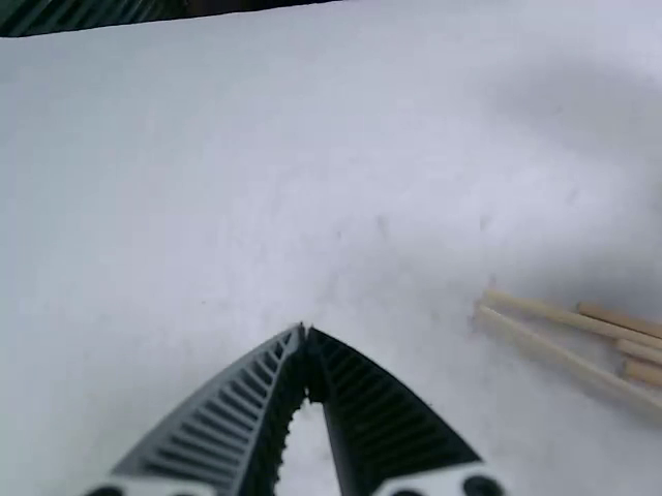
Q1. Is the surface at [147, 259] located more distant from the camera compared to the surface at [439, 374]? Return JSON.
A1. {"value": true}

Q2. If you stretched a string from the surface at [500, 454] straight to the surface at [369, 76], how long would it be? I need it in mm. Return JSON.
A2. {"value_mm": 216}

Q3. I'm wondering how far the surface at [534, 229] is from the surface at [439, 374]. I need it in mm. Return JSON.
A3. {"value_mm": 83}

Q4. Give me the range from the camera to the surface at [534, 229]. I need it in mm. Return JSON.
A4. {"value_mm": 217}

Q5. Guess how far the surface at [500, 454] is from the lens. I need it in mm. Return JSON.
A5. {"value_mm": 171}

